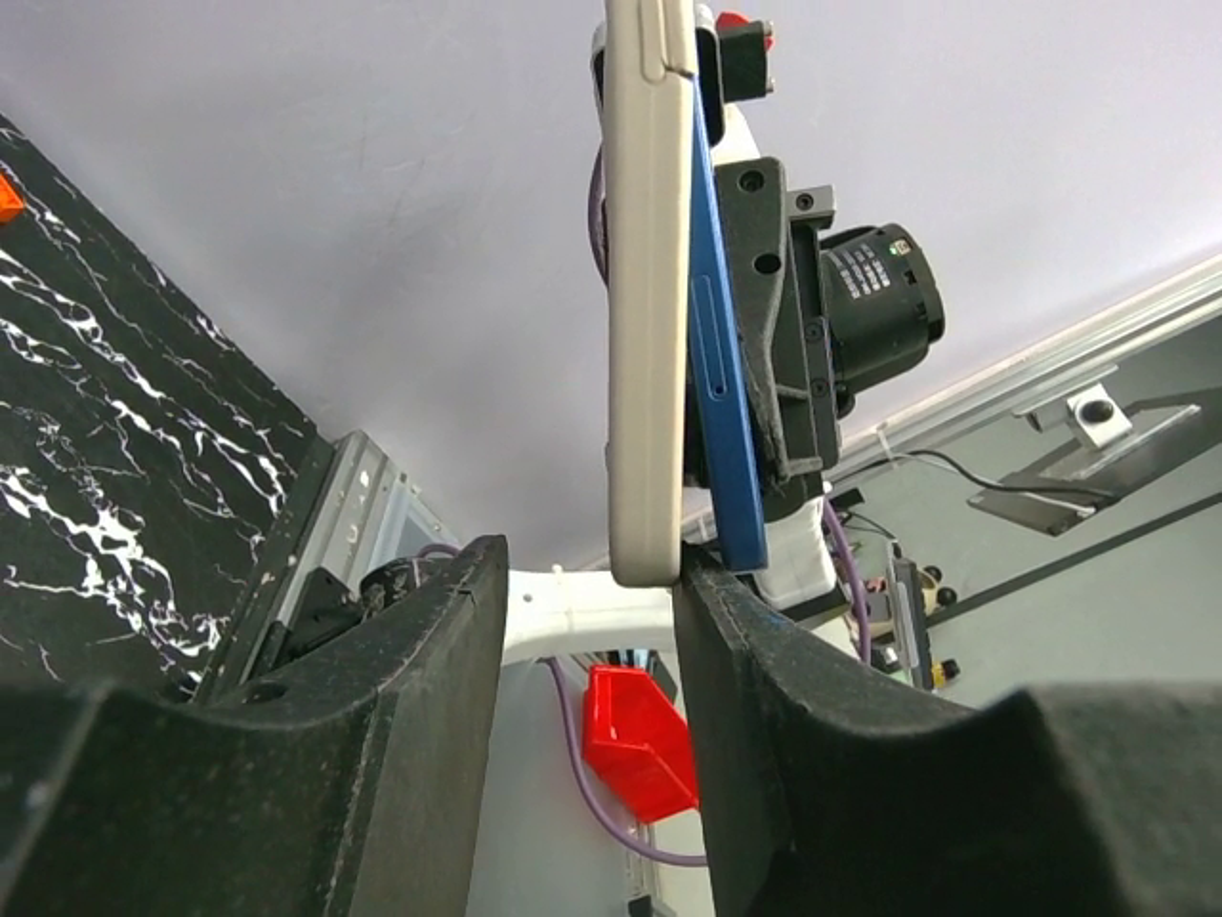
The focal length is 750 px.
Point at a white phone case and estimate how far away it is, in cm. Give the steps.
Location: (652, 33)
Edge pixels: (610, 293), (686, 293)
Span in pixels = 686 − 610 = 76 px
Physical span ≈ 1.1 cm
Depth = focal length × physical span / span in pixels = 750 × 1.1 / 76 = 10.9 cm
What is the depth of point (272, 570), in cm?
56.1
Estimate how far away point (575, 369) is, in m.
0.71
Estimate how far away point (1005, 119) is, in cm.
59.0
